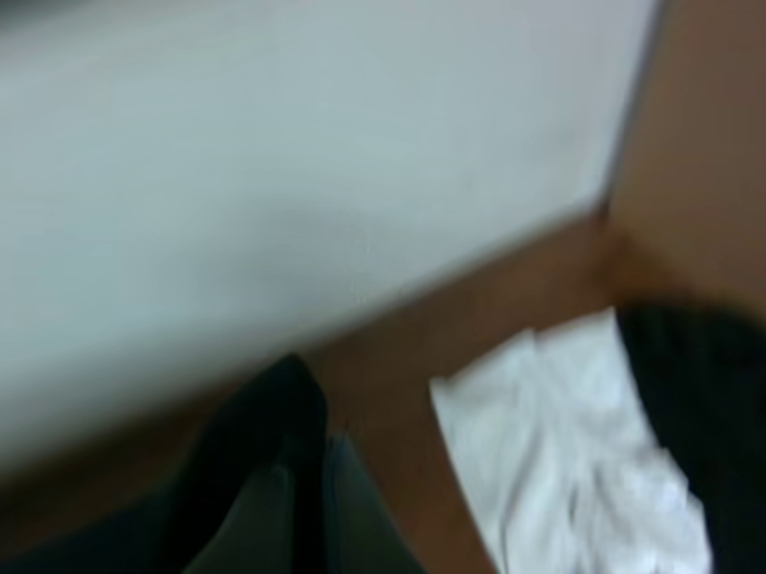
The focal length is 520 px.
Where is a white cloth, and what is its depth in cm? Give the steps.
Pixel: (584, 509)
Endpoints: (473, 516), (653, 436)
Size in the image = √((653 - 473)² + (516 - 436)²) = 197 px
Actual size ≈ 15.6 cm
Depth = focal length × actual size / size in the image = 520 × 15.6 / 197 = 41.2 cm
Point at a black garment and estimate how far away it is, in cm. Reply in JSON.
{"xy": [734, 391], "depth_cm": 41.3}
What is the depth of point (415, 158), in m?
0.43
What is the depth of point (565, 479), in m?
0.41
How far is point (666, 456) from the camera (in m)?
0.40
